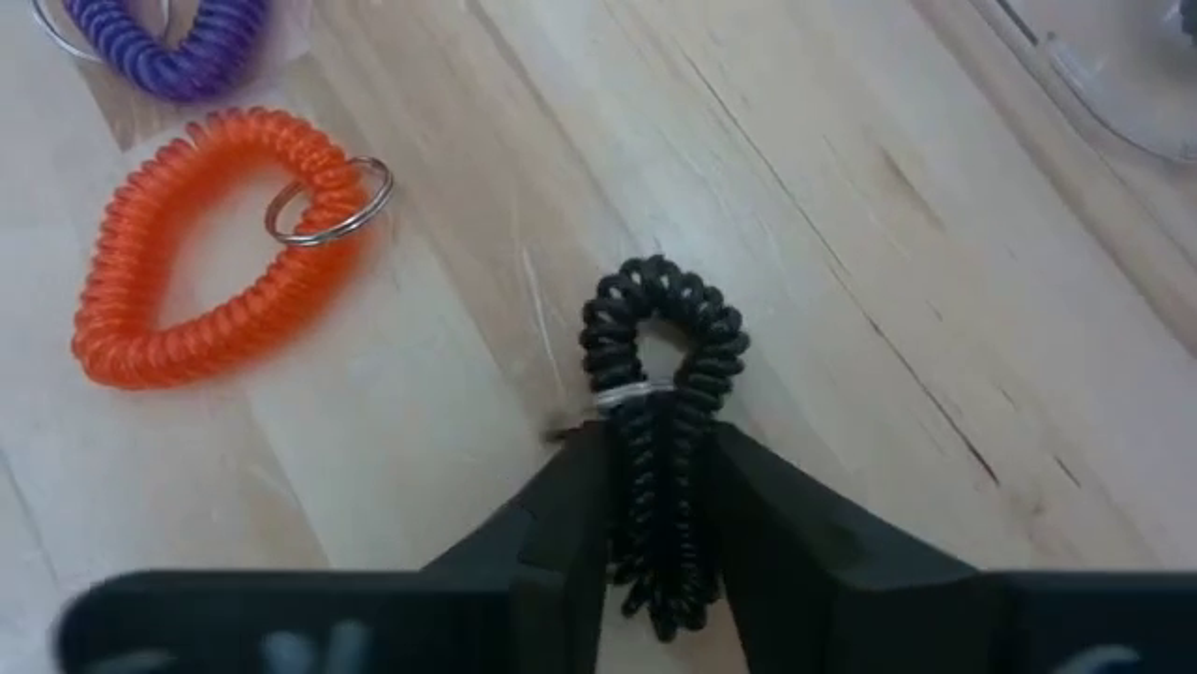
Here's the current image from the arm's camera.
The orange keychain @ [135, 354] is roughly 42 millimeters across.
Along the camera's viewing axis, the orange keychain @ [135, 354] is 105 millimeters out.
